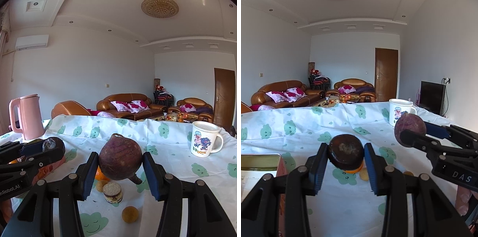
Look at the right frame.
Tell me the distance between the camera and the dark brown round fruit @ [346, 151]. (in inches) Roughly is fine.

4 inches

Does the width of the dark brown round fruit @ [346, 151] exceed 0.5 inches?
A. Yes
B. No

A.

